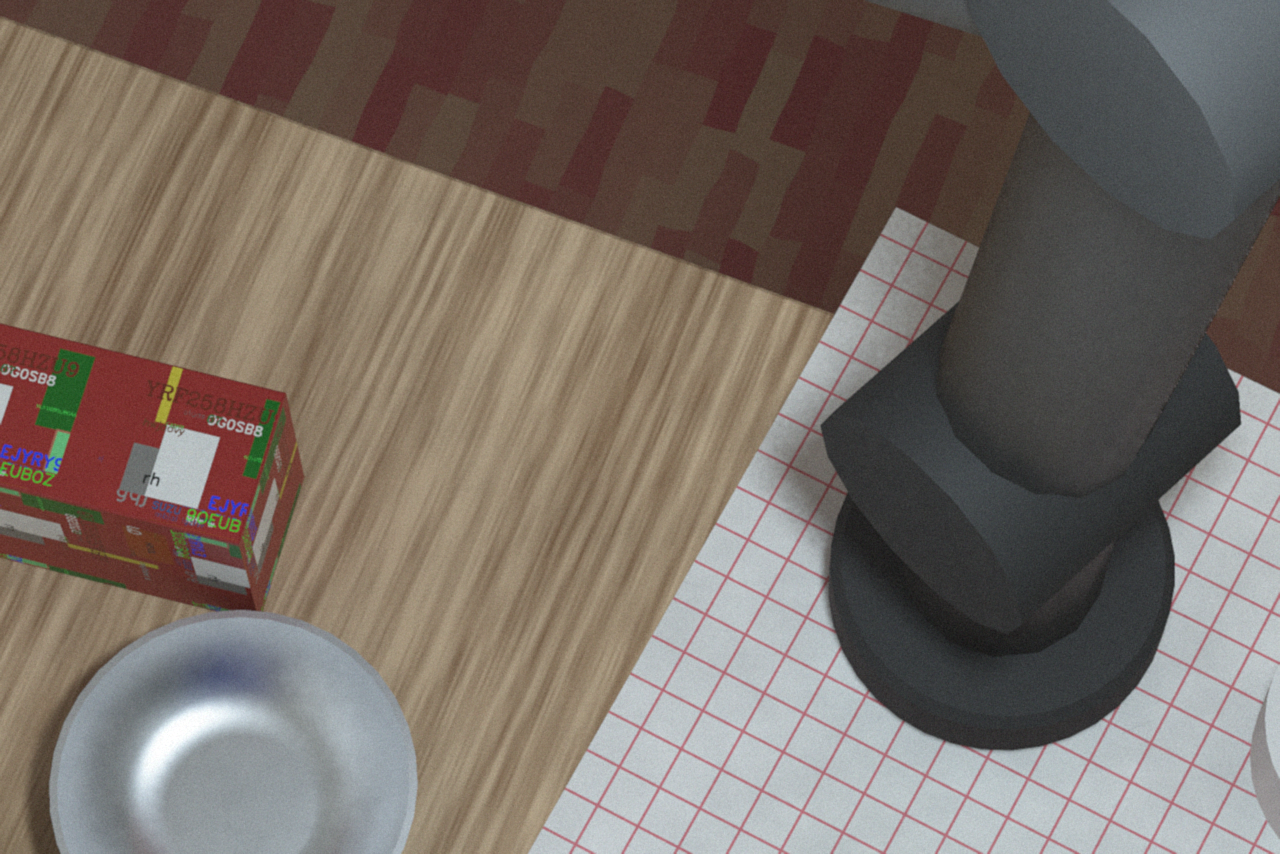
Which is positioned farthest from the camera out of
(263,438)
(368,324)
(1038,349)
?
(368,324)

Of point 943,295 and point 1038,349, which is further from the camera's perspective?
point 943,295

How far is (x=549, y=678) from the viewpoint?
5.771 ft

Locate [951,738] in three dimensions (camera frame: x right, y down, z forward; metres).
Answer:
(0.119, 0.119, 1.738)

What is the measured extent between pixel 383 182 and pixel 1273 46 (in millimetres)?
727

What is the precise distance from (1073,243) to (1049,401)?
0.13 metres

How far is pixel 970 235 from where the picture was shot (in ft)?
8.88

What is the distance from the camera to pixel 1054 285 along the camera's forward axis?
4.504 feet

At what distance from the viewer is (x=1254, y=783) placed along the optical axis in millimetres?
1737

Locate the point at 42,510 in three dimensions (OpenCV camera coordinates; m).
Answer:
(-0.225, 0.031, 1.708)

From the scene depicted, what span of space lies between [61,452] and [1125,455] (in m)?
0.41

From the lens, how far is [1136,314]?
4.491 feet

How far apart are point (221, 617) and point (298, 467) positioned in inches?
2.87

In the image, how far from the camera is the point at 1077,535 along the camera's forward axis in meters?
1.56

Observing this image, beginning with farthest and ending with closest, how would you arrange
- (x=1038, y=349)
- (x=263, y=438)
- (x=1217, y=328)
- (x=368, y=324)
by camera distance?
(x=1217, y=328) → (x=368, y=324) → (x=263, y=438) → (x=1038, y=349)

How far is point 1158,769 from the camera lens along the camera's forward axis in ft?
5.72

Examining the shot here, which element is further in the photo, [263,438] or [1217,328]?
[1217,328]

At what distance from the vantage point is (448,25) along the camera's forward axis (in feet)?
9.06

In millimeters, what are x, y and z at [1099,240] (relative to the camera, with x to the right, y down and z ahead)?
(134, -54, 1321)

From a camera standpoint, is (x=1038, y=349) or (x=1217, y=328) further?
(x=1217, y=328)

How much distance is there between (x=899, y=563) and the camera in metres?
1.74

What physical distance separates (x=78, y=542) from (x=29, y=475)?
0.162ft

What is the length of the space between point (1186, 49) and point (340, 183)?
73.2 centimetres
